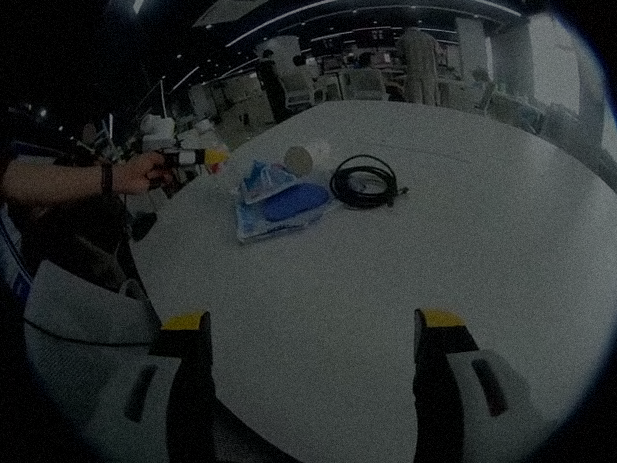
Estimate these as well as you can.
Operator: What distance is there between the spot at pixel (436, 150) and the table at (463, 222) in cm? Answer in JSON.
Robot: {"answer_cm": 25.3}
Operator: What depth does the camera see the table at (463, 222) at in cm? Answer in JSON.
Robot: {"answer_cm": 23.5}
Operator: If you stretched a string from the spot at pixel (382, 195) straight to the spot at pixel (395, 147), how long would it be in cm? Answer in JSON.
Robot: {"answer_cm": 21.9}
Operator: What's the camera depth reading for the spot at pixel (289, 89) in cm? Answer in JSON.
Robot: {"answer_cm": 254.2}
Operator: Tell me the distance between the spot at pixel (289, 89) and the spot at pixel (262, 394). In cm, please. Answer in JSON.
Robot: {"answer_cm": 329.4}
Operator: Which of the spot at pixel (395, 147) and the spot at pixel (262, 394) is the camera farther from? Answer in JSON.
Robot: {"answer": "spot at pixel (395, 147)"}
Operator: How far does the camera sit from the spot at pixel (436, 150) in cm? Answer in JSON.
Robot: {"answer_cm": 39.7}
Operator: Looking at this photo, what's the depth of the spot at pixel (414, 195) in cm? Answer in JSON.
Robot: {"answer_cm": 29.6}
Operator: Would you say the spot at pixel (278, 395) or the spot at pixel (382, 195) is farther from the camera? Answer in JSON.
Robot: {"answer": "spot at pixel (382, 195)"}
